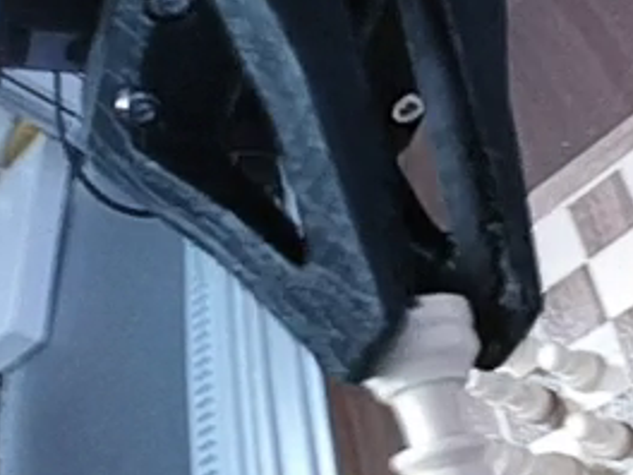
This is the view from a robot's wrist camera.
Input: how far away is the spot at column 308, row 157 from the camera in this shot
Output: 3.8 inches
Input: Guess how far the spot at column 288, row 154 is from the lens.
Output: 4.0 inches
Input: the spot at column 569, row 358 vs the spot at column 356, row 188, which is further away
Output: The spot at column 569, row 358
Input: How distant is the spot at column 269, row 245 from the spot at column 308, row 157?
Output: 0.7 inches
Input: In terms of distance to the camera, which is greater: the spot at column 569, row 22 or the spot at column 269, row 245?
Output: The spot at column 569, row 22
Input: Quick sanity check: the spot at column 49, row 205 more than 50 inches out from the camera?
Output: No
